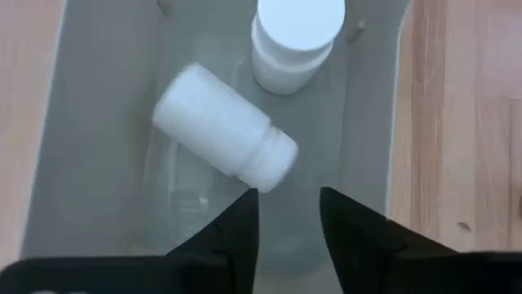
hand lateral shift for the basket at <99, 122> (cm): 8 left
the upright bottle at <295, 39> offset from fingertips (cm): 0 right / 6 up / 2 forward
the basket at <99, 122> up/down from approach axis (gripper frame) (cm): 3 up
